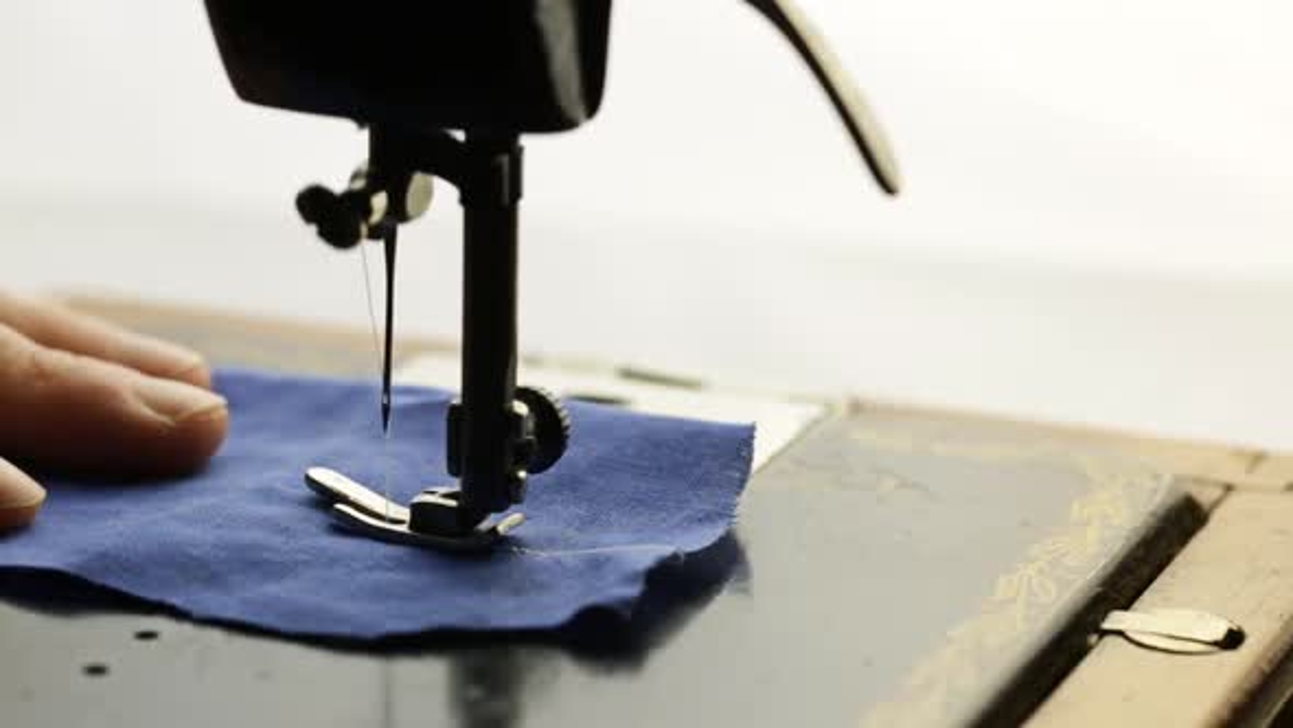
Operator: What's the depth to the metal latch on table?
A. 243 mm
B. 1151 mm
C. 2503 mm
D. 529 mm
Robot: D. 529 mm
Operator: Find the depth of the sewing needle.
A. 123 mm
B. 260 mm
C. 547 mm
D. 1150 mm
Robot: C. 547 mm
Operator: Looking at this picture, how long is the metal presser foot @ x=448, y=503?
A. 36 mm
B. 63 mm
Robot: A. 36 mm
